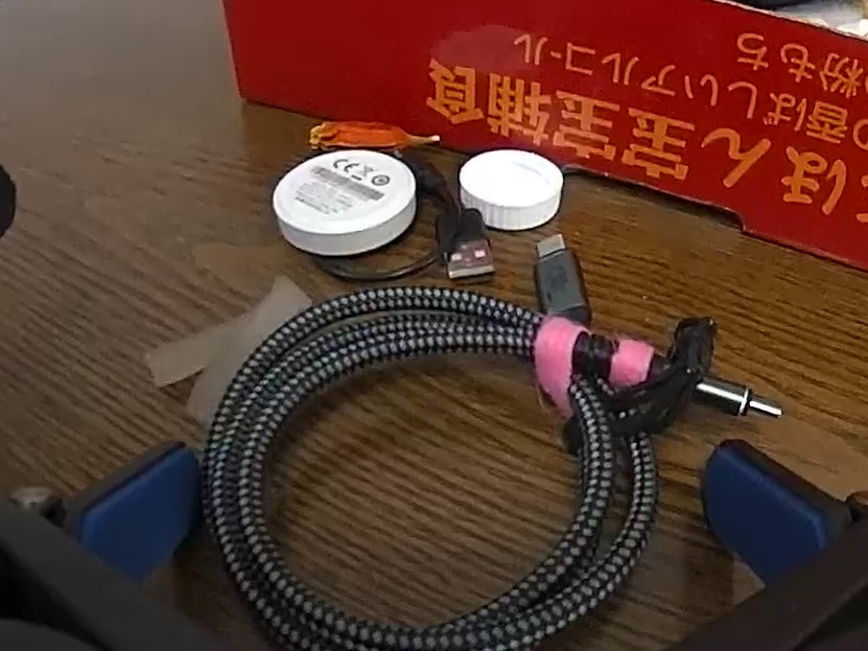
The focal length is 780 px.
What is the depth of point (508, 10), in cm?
21.3
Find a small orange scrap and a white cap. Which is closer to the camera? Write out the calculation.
Small orange scrap: pixel (351, 137), depth ≈ 24.7 cm
White cap: pixel (510, 189), depth ≈ 22.3 cm
Compare the depths: 22.3 < 24.7
Closer: white cap
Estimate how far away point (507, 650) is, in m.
0.11
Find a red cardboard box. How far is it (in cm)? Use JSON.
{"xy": [664, 130], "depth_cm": 21.4}
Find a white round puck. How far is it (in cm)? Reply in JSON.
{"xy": [346, 203], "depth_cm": 21.2}
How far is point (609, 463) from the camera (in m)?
0.14
